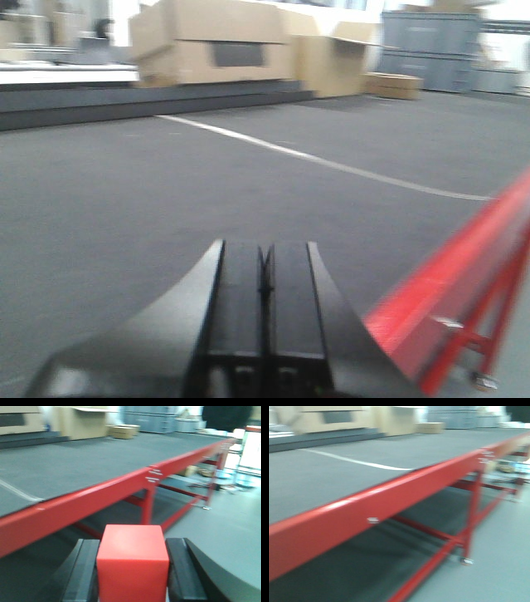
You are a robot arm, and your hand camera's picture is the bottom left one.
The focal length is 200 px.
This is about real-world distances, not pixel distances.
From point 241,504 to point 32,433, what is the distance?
256.0 cm

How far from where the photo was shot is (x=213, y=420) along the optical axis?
8.225 feet

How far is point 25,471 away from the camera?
93.1 cm

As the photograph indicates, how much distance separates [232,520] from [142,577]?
97.01 inches

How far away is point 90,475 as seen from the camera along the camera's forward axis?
911 mm

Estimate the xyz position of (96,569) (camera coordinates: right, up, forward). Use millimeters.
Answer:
(-16, -33, 94)

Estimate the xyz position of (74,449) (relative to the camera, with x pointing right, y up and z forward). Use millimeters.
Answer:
(-385, 324, 1389)

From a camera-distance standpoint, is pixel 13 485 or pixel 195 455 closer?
pixel 13 485

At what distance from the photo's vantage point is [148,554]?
98 mm

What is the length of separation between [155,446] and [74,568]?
1.645m

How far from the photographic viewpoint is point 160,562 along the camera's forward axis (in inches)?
3.74

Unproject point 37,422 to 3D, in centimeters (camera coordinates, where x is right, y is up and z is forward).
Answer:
(-59.1, 47.0, 129.7)

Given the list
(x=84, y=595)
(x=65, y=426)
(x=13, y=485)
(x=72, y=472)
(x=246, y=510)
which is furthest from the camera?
(x=246, y=510)

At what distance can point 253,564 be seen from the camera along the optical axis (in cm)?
162.7

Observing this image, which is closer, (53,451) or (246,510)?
(53,451)

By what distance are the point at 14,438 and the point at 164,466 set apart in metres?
0.925

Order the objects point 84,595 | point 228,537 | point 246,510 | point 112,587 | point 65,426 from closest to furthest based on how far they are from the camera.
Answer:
point 84,595, point 112,587, point 65,426, point 228,537, point 246,510

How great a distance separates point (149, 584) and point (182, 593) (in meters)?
0.025

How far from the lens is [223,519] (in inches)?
90.33

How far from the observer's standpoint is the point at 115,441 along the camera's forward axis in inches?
69.25

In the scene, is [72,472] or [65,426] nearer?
[72,472]

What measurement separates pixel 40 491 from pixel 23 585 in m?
0.933

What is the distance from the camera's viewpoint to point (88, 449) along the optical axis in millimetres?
1411
